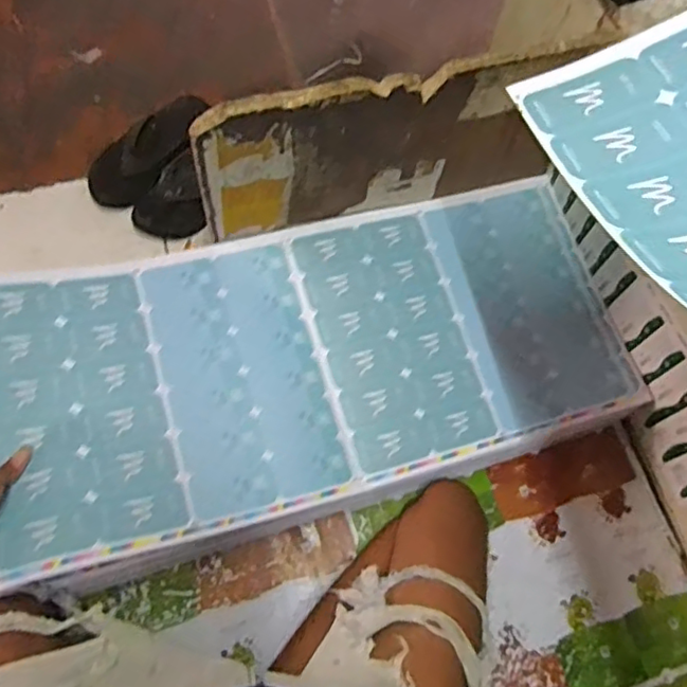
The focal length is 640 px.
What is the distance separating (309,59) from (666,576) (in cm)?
110.2

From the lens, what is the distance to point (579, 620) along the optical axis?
0.842m

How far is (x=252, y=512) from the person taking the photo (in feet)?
2.409

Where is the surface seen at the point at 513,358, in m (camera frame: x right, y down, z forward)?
(0.234, 0.020, 0.876)

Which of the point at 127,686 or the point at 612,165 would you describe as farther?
the point at 127,686

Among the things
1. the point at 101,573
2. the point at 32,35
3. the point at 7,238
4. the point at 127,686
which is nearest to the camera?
the point at 127,686

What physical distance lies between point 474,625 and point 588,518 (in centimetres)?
30.9

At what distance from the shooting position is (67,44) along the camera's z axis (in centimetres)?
123.3

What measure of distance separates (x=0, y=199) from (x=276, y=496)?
779mm

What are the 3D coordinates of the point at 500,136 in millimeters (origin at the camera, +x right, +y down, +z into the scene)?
(205, -272, 833)

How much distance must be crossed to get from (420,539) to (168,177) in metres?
0.743

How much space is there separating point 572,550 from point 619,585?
75 mm

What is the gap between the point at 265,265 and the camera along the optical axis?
0.863m

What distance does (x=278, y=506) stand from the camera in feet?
2.432

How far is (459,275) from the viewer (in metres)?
0.905

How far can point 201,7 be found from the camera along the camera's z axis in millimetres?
1277

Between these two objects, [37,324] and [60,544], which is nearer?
[60,544]

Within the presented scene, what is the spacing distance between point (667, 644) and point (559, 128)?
2.346 feet

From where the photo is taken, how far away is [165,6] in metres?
1.269

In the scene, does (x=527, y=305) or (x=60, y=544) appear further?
(x=527, y=305)

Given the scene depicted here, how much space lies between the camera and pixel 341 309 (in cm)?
85.7

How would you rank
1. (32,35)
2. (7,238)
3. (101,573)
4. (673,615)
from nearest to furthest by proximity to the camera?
1. (101,573)
2. (673,615)
3. (7,238)
4. (32,35)

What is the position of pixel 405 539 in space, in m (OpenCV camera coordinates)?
(0.073, 0.228, 0.749)
